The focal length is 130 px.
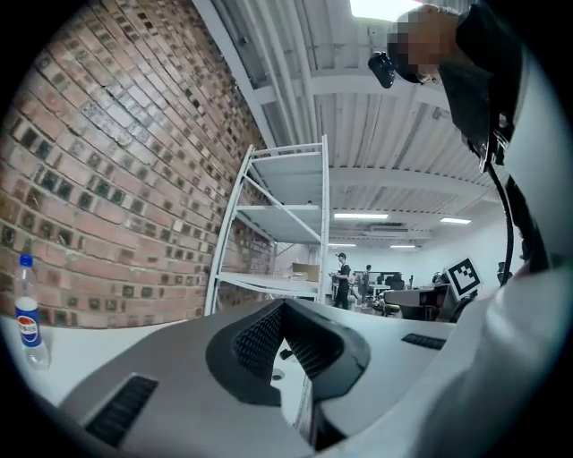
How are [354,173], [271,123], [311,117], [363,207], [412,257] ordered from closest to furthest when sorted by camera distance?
[311,117] → [271,123] → [354,173] → [363,207] → [412,257]

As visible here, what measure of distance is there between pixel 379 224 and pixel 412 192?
196.8 cm

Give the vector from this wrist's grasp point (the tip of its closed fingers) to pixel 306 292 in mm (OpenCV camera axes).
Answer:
(77, 235, 444)

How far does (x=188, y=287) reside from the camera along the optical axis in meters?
0.568

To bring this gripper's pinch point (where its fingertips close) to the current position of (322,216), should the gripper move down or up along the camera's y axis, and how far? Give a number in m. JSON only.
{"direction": "up", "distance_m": 0.103}

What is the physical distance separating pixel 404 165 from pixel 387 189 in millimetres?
766

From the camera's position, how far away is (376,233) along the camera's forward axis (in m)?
4.310

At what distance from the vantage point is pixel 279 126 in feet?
5.316

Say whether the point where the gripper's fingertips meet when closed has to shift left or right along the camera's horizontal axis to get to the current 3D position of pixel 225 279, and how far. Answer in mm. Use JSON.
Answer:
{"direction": "left", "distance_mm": 335}

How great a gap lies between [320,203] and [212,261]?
1224 millimetres

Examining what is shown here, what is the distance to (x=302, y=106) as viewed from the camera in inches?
47.82

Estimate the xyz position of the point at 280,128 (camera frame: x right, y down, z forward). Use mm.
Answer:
(-88, -1378, 1648)

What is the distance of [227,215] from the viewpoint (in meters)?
0.796

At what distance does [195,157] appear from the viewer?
0.580 m

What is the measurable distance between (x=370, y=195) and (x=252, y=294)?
3253 mm

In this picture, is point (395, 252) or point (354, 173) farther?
point (395, 252)

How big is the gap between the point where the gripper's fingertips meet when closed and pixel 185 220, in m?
0.678

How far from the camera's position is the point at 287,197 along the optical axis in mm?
1489

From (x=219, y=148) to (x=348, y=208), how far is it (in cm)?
375.8

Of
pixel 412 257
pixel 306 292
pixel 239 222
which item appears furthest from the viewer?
pixel 412 257

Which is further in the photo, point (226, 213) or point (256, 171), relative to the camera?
point (256, 171)

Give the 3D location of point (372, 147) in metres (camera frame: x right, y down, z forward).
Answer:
(1.342, -1.266, 1.761)

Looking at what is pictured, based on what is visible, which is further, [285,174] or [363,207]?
[363,207]

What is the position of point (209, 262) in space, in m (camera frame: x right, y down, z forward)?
(-0.452, 0.209, 0.722)

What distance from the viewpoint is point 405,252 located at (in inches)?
174.93

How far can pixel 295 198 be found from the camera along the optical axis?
149.1cm

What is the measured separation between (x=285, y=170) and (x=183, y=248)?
90.3cm
